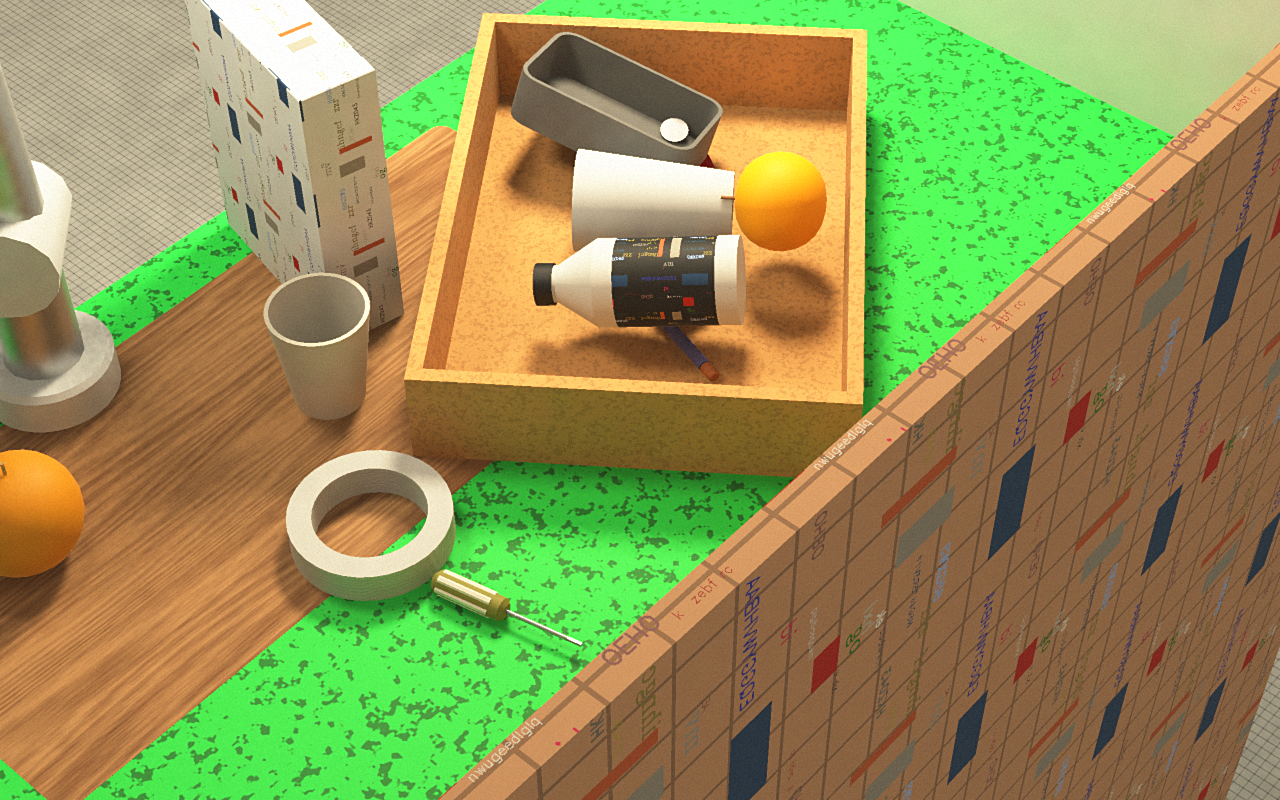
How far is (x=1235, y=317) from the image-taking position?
1308 millimetres

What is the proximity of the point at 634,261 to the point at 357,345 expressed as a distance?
0.197 m

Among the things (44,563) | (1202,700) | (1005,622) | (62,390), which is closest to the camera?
(1005,622)

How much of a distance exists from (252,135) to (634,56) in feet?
1.133

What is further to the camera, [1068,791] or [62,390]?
[1068,791]

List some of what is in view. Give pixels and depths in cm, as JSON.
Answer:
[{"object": "cup", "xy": [647, 199], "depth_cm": 152.7}]

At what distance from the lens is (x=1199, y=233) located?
1.170 metres

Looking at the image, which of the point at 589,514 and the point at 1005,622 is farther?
the point at 589,514

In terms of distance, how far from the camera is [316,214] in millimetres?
1430

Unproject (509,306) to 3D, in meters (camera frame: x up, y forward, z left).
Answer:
(0.068, 1.546, 0.095)

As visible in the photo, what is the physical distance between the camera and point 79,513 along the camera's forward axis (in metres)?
1.361

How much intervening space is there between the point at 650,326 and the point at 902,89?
37.4 cm

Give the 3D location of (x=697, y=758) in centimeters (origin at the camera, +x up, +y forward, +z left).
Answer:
(-16.5, 98.2, -2.7)

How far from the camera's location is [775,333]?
152.5 cm

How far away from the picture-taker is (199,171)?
9.698 ft

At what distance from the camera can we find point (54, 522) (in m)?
1.339

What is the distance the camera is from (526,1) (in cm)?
322.4

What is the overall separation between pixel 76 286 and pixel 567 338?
1.453 meters
